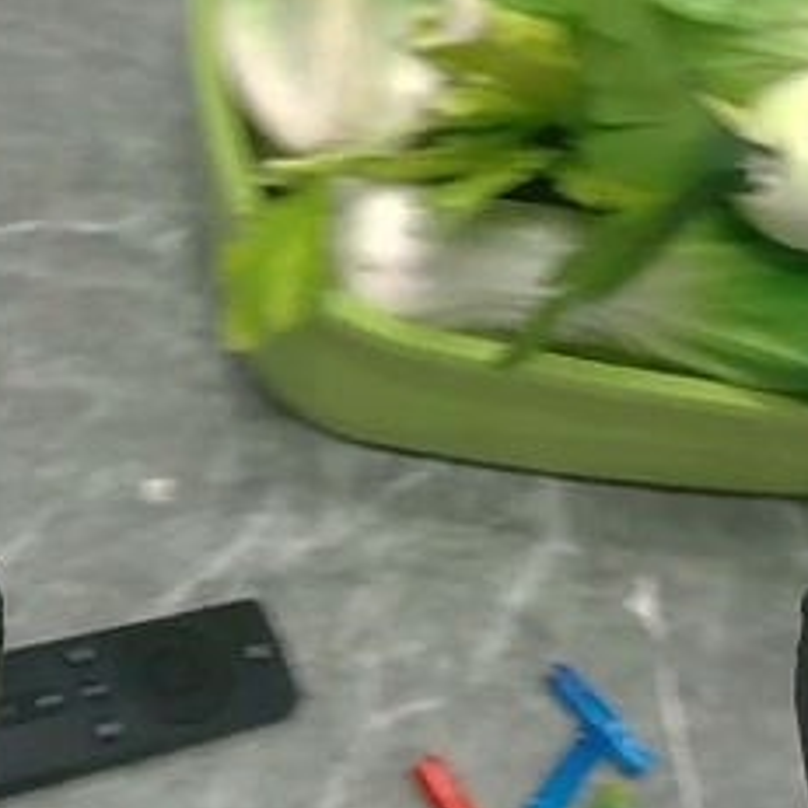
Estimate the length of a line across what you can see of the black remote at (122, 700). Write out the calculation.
True size: about 3.9 cm
Endpoints: (103, 630), (140, 762)
Apparent size = sqrt((140 - 103)^2 + (762 - 630)^2) = 137 px
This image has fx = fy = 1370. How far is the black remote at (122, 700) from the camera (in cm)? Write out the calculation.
Distance = focal length * true size / apparent size = 1370 * 3.9 / 137 = 39.0 cm
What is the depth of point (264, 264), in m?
0.407
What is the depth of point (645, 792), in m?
0.441
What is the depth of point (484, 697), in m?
0.440
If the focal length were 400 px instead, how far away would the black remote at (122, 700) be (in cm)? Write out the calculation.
Distance = focal length * true size / apparent size = 400 * 3.9 / 137 = 11.4 cm
